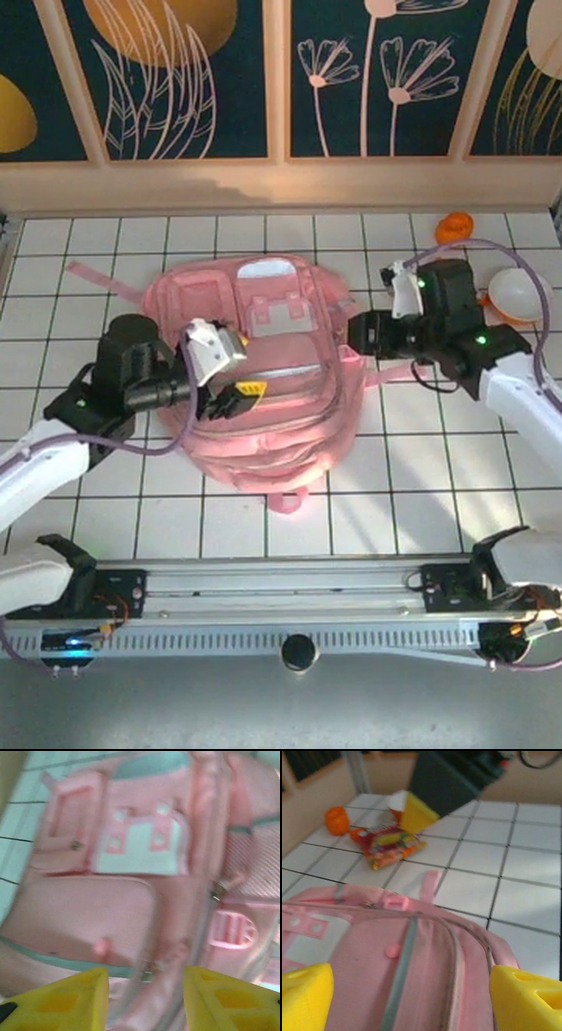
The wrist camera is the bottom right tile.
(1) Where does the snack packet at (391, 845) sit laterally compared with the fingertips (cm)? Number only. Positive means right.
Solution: -3.7
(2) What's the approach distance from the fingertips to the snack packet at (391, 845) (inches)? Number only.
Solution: 16.3
